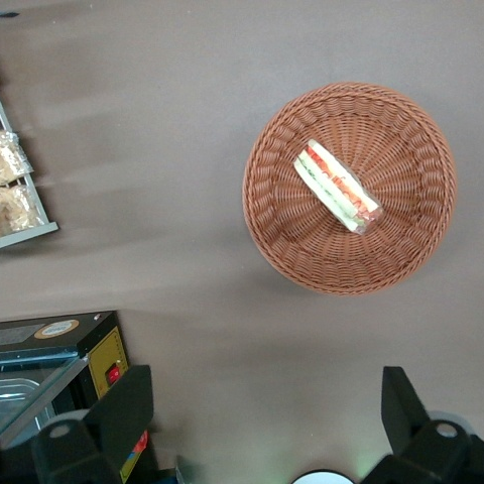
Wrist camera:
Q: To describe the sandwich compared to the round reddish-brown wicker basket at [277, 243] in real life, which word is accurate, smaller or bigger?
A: smaller
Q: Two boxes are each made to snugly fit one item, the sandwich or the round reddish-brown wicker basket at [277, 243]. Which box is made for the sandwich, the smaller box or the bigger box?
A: the smaller box
